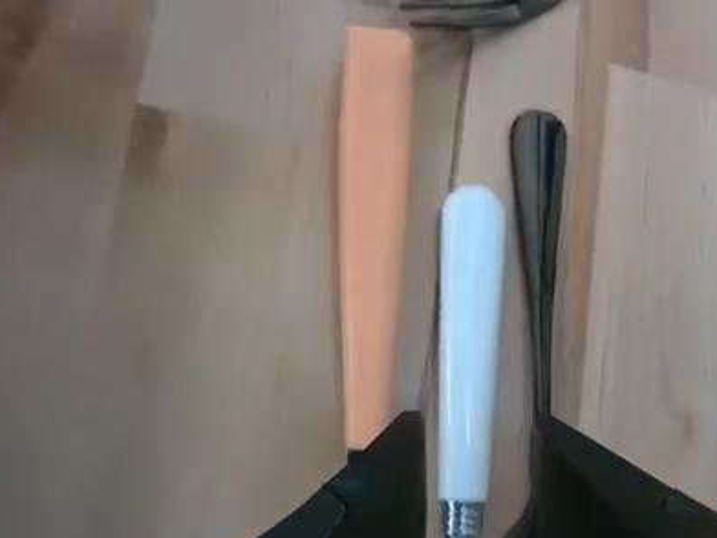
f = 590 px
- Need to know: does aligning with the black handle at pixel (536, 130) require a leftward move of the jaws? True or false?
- false
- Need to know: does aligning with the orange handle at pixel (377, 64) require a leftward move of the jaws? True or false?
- true
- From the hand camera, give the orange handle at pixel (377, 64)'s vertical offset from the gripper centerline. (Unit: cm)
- 6.9 cm up
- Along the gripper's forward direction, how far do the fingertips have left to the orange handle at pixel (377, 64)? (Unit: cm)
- 7.9 cm
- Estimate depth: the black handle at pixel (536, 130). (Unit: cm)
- 17.4 cm
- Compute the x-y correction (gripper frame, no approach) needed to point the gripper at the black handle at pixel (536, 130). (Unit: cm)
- 2.2 cm right; 5.2 cm up
